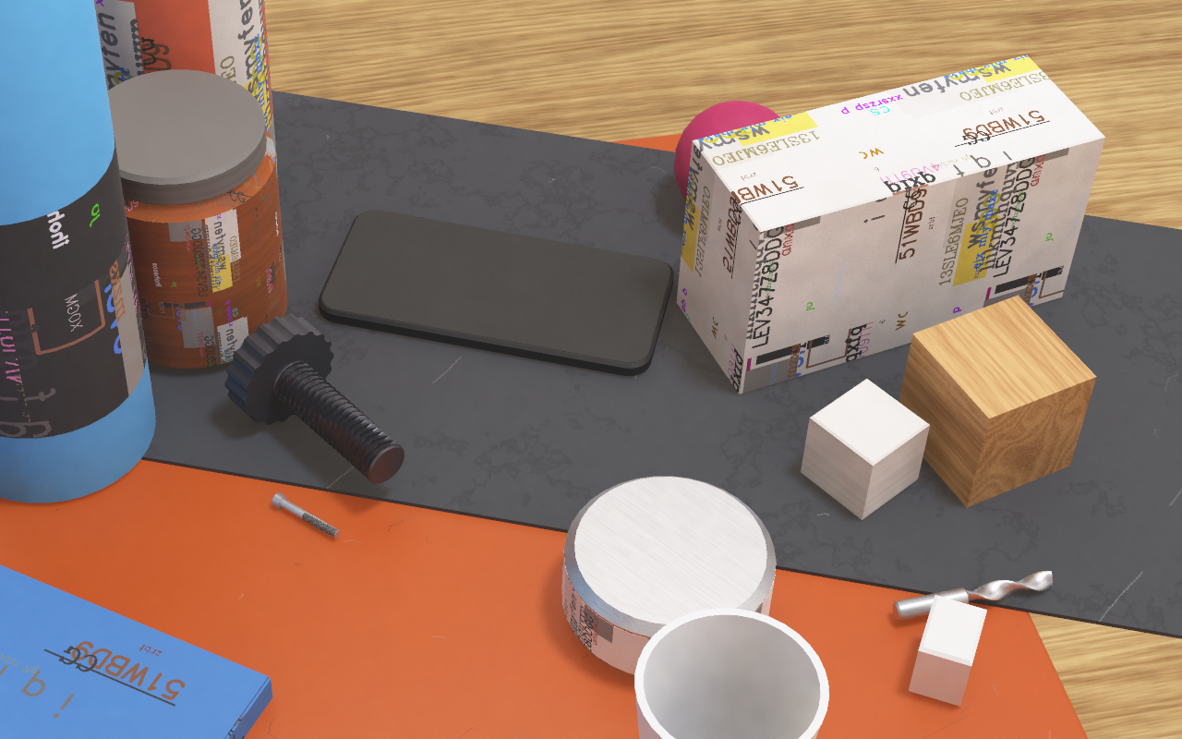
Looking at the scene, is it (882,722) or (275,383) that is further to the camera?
(275,383)

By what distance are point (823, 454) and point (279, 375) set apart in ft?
0.772

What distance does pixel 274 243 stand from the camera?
36.94 inches

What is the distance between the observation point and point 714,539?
33.60 inches

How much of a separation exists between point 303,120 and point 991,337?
0.380m

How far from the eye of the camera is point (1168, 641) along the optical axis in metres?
1.697

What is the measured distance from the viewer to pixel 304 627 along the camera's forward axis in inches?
33.87

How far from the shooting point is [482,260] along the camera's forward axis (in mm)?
1004

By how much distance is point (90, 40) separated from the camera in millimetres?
774

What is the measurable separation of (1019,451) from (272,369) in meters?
0.321

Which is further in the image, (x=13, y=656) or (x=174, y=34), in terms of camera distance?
(x=174, y=34)

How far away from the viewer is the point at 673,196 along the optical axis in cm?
105.6

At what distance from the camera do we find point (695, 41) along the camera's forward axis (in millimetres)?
2236

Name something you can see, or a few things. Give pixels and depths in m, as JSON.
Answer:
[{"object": "block", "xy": [995, 399], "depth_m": 0.887}]

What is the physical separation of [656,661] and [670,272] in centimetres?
29.3

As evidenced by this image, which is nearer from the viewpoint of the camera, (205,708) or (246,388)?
(205,708)

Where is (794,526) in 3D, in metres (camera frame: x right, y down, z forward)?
(0.087, 0.067, 0.907)

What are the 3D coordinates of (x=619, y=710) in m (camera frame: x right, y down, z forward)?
(0.011, 0.134, 0.838)
